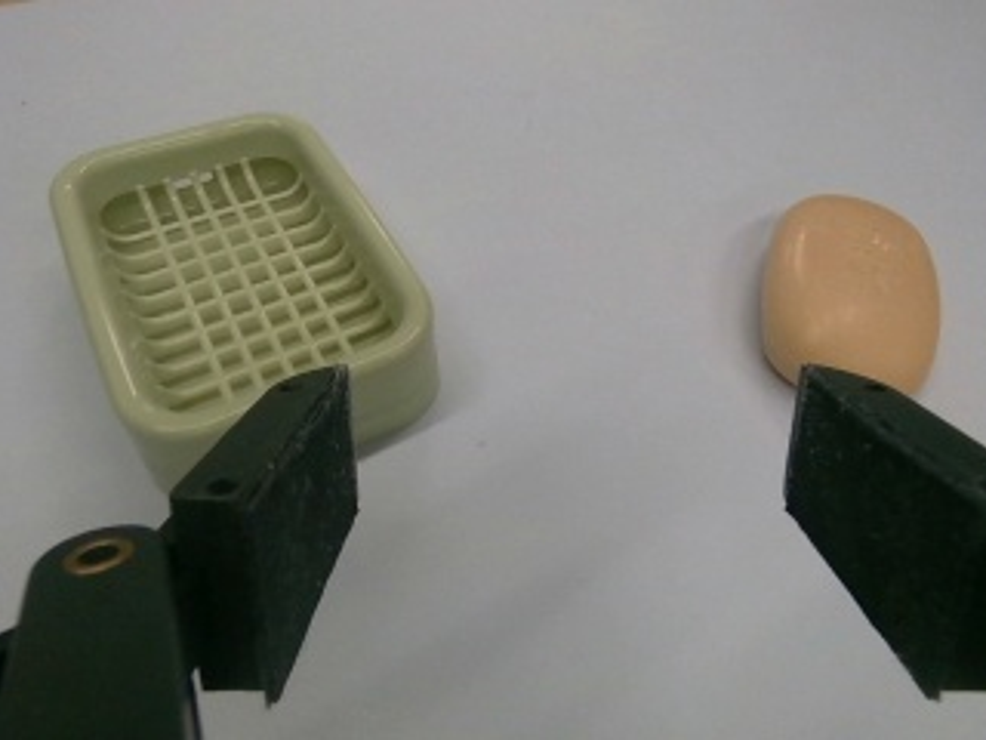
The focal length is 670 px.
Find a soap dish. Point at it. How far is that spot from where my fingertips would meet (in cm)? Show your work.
Where the fingertips would meet: at (563, 408), depth ≈ 11.2 cm
Soap dish: at (241, 285), depth ≈ 20.8 cm
Forward = object depth − fingertip depth = 20.8 − 11.2 = 9.6 cm
Right of the fingertips ≈ -9.1 cm
Down from the fingertips ≈ -3.3 cm
Total distance = √(forward² + right² + down²) = √(9.6² + (-9.1)² + (-3.3)²) = 13.6 cm
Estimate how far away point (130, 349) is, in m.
0.171
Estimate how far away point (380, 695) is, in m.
0.154
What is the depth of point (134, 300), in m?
0.194
